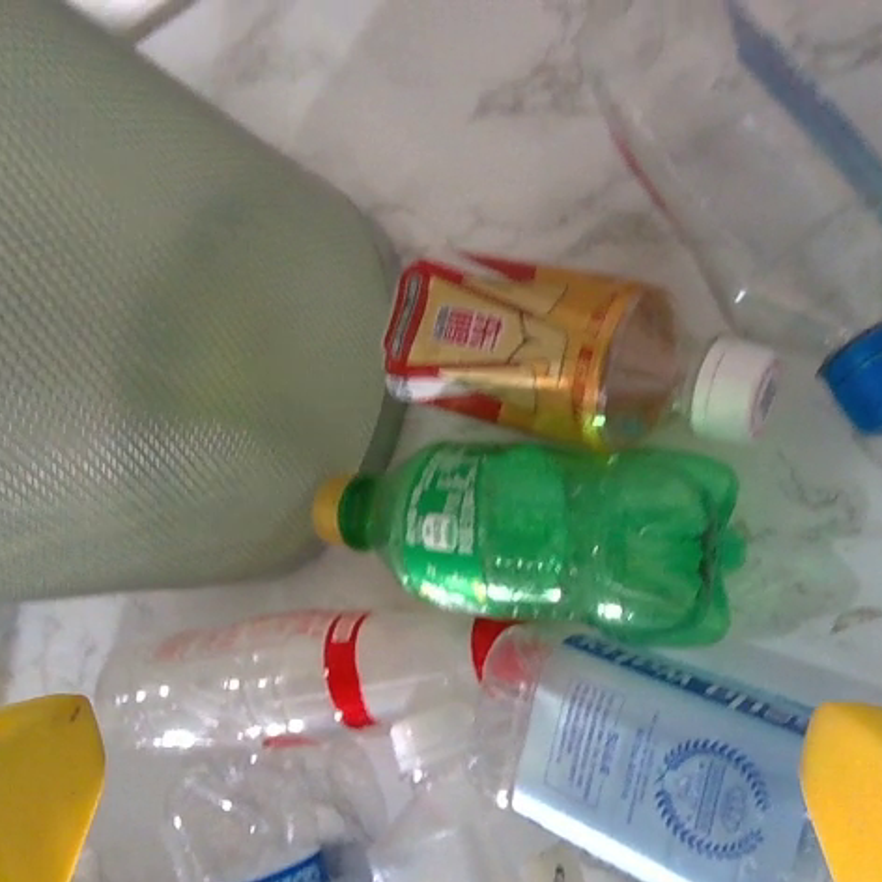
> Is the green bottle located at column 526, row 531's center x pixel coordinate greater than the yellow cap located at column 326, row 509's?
yes
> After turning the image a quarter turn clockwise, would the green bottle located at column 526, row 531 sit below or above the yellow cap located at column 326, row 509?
below
